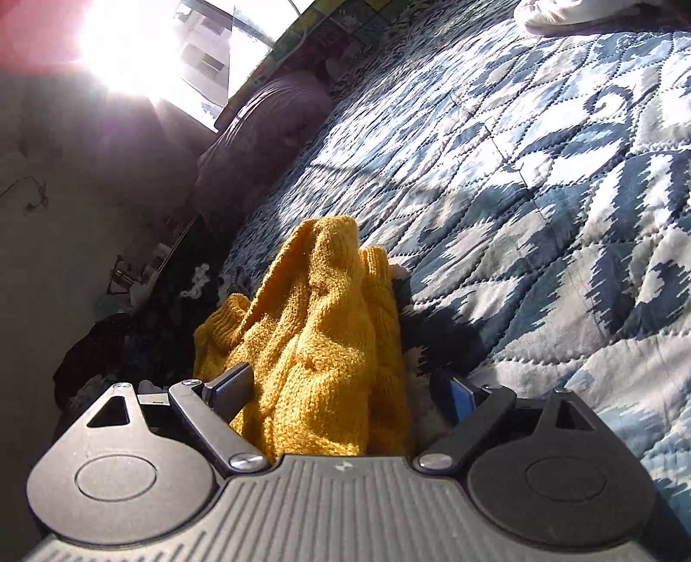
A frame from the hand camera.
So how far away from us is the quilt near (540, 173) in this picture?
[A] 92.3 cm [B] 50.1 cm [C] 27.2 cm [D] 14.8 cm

D

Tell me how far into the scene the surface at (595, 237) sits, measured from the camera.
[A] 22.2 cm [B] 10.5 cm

B

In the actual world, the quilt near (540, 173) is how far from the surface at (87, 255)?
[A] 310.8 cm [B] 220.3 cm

B

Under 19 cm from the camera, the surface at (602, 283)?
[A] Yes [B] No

A

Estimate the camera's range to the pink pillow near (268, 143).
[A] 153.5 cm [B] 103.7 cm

B

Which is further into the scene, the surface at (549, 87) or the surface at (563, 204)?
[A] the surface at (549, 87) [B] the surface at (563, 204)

A

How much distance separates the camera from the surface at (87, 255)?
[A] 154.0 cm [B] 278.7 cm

A

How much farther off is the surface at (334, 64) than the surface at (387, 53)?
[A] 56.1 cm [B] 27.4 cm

B

